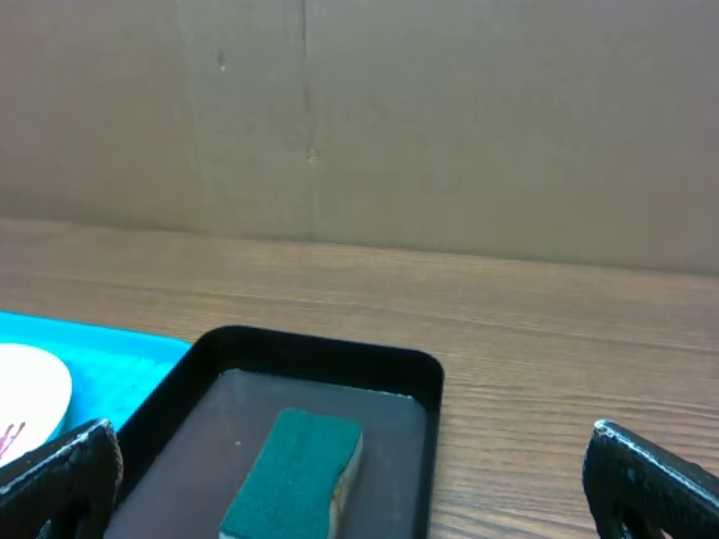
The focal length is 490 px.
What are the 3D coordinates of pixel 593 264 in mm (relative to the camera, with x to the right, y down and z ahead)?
(287, -7, 599)

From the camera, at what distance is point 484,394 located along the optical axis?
0.38m

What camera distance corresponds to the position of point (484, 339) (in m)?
0.45

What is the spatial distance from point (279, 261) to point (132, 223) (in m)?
0.26

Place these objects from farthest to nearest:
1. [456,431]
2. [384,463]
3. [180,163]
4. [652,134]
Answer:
1. [180,163]
2. [652,134]
3. [456,431]
4. [384,463]

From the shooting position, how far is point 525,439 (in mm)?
338

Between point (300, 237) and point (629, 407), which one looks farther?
point (300, 237)

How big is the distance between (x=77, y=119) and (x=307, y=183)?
327mm

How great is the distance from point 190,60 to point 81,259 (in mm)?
278

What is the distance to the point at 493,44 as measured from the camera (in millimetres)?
505

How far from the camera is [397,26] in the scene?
20.24 inches

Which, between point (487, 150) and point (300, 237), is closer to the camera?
point (487, 150)

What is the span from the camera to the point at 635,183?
0.55 meters

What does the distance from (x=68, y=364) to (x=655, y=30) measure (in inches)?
24.53

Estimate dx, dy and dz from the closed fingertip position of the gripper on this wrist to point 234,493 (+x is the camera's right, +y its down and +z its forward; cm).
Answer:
(-7.3, 10.0, 19.5)

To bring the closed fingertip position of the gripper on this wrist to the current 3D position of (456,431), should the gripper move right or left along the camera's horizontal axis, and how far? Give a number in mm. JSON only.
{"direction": "right", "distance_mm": 70}

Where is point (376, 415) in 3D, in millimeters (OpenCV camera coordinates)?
(12, 105, 352)

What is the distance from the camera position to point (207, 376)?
14.72 inches

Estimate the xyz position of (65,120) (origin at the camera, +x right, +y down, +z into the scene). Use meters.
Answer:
(-0.398, -0.202, 0.643)

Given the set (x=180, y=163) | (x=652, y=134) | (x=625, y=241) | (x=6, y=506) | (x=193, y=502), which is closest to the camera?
(x=6, y=506)

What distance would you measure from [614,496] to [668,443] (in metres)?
0.31

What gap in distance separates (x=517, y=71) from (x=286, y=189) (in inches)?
11.94

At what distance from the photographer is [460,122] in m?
0.55

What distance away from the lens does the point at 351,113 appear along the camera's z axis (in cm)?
56.5

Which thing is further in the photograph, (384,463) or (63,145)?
(63,145)

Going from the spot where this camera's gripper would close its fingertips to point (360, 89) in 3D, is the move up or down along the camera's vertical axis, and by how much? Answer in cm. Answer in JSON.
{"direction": "up", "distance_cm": 24.0}

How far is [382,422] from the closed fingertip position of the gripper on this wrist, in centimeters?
26.2
